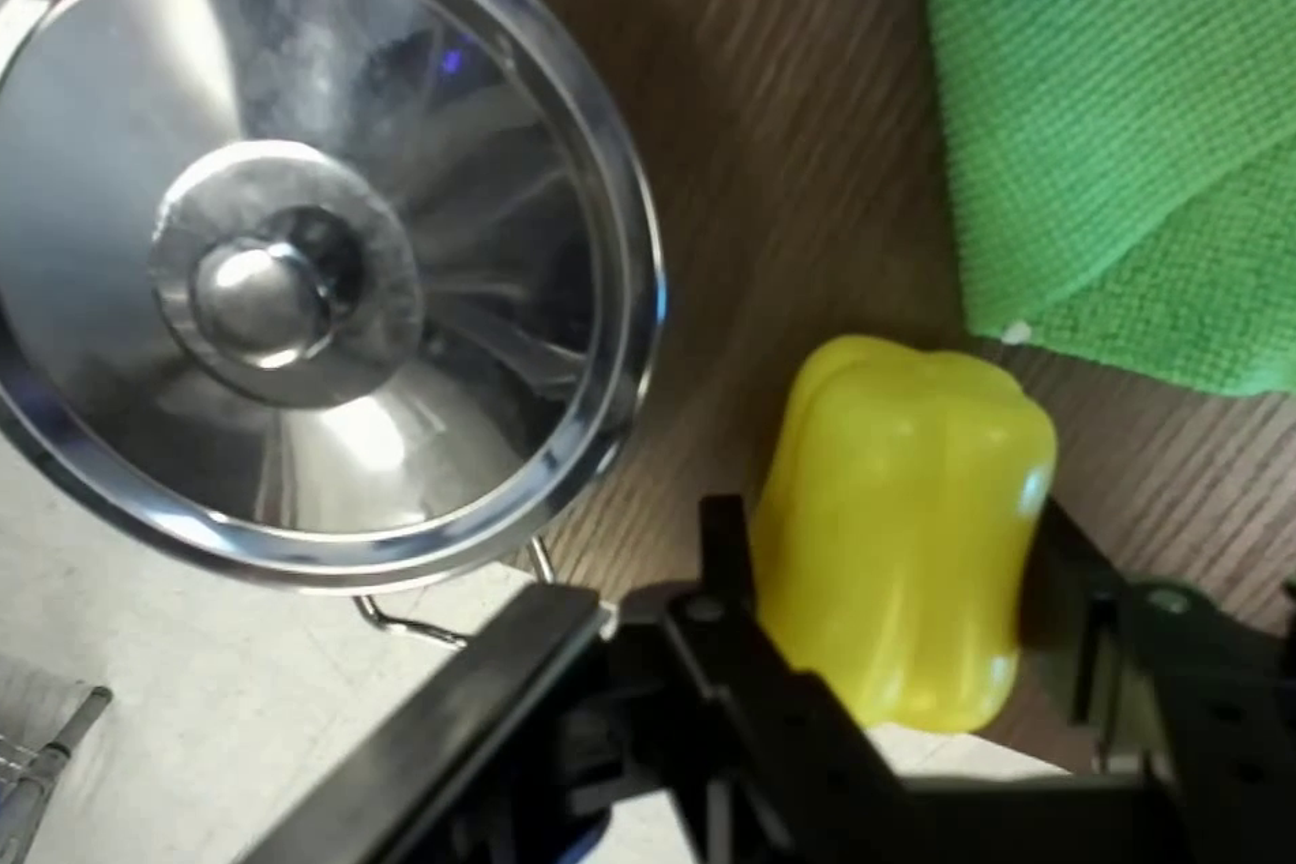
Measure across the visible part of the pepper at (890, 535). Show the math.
Actual span ≈ 4.2 cm
Opposite edges: (753, 510), (1026, 560)
Span in pixels = √((1026 − 753)² + (560 − 510)²) = 278 px
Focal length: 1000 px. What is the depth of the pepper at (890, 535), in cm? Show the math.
Depth = focal length × actual span ÷ span in pixels = 1000 × 4.2 ÷ 278 = 15.1 cm
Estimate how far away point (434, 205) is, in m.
0.12
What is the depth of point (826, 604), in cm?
14.7
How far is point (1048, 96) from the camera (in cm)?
13.2
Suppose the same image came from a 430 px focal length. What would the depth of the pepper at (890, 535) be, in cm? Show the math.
Depth = focal length × actual span ÷ span in pixels = 430 × 4.2 ÷ 278 = 6.5 cm
